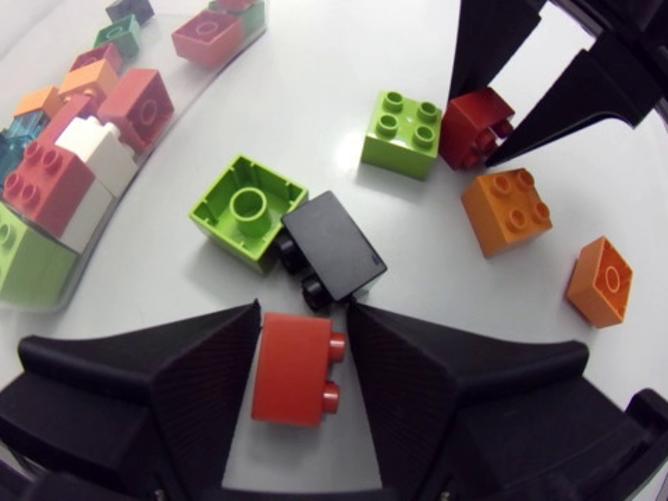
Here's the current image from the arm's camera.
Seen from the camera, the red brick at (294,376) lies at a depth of 81mm.
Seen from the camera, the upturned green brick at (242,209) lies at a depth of 114mm.
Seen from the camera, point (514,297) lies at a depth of 124mm.
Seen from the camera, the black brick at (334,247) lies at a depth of 96mm.
